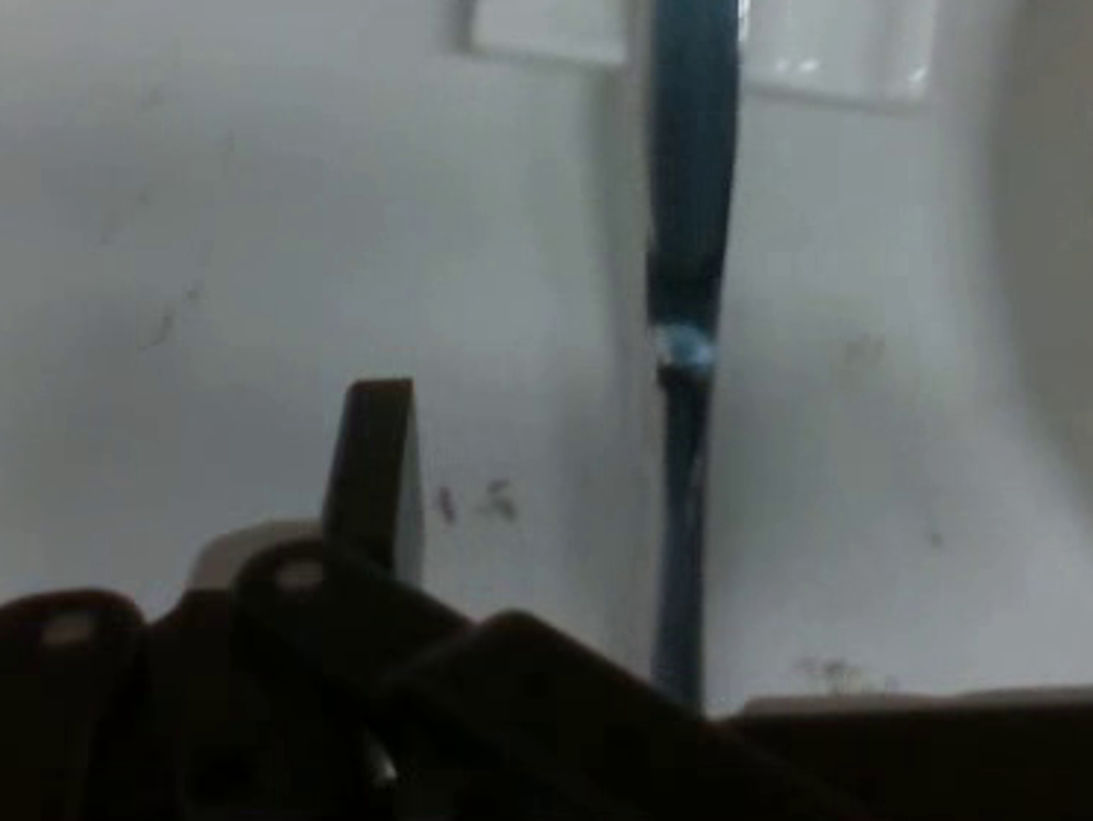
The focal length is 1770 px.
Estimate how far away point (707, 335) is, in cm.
28.7
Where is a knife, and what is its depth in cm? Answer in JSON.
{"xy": [695, 89], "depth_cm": 28.0}
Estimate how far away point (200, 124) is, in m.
0.310
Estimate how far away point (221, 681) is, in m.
0.131
